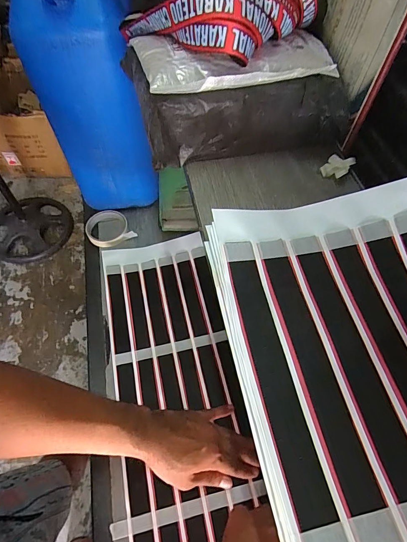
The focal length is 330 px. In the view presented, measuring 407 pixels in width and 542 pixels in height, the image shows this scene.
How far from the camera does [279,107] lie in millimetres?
369

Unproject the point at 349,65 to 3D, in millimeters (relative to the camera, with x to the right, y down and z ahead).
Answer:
(175, -247, 390)

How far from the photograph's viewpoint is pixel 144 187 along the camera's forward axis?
2.345 ft

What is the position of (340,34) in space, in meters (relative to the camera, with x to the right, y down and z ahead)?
(0.167, -0.288, 0.396)

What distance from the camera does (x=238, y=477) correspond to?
45.9 centimetres

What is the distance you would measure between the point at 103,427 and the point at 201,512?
220 mm

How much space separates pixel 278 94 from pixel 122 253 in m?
0.438

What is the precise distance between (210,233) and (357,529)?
24.8cm

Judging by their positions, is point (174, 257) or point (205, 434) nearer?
point (205, 434)

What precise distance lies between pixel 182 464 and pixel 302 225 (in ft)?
1.060

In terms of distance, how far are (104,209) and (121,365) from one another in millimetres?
348

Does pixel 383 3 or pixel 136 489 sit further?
pixel 136 489

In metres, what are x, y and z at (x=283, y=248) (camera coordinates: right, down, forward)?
(0.076, -0.022, 0.313)

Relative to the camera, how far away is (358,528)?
8.12 inches

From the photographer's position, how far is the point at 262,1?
0.319 m

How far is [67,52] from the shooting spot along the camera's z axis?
49.5 cm

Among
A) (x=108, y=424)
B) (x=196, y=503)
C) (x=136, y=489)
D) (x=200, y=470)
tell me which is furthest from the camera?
(x=136, y=489)

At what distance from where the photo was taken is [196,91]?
13.23 inches

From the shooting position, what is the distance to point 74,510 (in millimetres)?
1112

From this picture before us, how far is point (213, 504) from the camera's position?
0.464 meters

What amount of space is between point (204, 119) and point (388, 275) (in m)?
0.283

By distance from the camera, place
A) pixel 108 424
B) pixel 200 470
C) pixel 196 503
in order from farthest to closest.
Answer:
pixel 196 503
pixel 200 470
pixel 108 424

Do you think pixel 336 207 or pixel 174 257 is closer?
pixel 336 207
